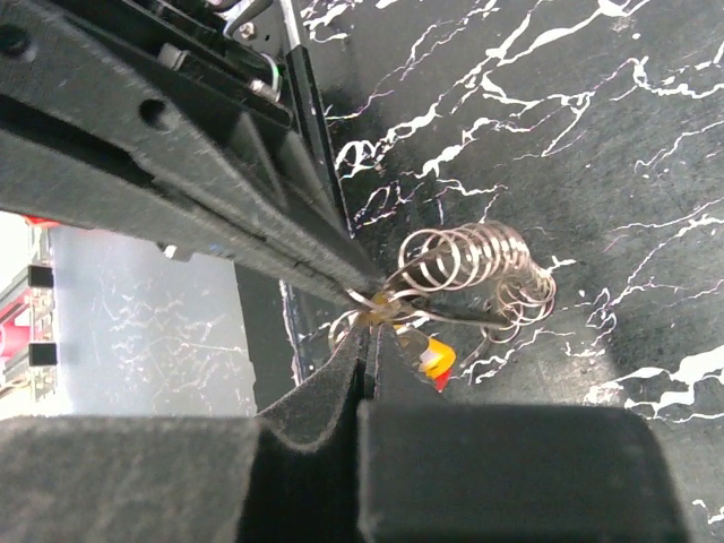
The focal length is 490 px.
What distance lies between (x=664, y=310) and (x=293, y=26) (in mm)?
361

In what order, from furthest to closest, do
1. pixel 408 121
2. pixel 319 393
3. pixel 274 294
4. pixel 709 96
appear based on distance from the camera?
pixel 274 294 > pixel 408 121 > pixel 709 96 > pixel 319 393

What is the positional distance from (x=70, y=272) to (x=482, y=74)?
589 millimetres

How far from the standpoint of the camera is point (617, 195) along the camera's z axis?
0.793 ft

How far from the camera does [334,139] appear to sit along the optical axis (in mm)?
376

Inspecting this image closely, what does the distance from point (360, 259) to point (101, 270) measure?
1.778 feet

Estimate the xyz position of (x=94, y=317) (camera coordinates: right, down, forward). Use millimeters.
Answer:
(-316, 55, 602)

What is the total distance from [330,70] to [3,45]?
29.3cm

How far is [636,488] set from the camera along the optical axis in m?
0.029

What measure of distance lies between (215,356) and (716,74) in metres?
0.404

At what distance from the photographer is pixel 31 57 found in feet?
0.403

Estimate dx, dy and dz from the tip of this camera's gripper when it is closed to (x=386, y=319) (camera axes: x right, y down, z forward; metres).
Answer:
(0.005, -0.003, 0.011)

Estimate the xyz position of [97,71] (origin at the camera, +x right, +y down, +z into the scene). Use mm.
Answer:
(-67, -50, 128)

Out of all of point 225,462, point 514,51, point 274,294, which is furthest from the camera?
point 274,294

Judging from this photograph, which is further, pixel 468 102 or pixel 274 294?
pixel 274 294

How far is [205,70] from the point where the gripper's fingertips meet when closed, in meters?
0.103

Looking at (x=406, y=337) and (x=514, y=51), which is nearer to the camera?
(x=406, y=337)

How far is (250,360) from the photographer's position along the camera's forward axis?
1.334 feet

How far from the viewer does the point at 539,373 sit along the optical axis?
25.6cm

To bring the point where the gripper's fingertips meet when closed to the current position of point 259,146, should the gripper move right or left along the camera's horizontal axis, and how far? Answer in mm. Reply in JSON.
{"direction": "left", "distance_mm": 37}

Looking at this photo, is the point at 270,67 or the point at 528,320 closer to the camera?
the point at 528,320

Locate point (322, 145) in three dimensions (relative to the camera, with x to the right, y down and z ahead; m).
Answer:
(-0.030, -0.098, 0.388)

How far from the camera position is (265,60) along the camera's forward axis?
1.327 feet

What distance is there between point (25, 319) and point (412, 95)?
672 mm

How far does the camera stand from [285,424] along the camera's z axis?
7.4 centimetres

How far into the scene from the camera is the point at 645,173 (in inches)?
9.22

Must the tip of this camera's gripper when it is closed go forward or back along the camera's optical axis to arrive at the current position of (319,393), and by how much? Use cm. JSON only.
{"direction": "back", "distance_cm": 5.9}
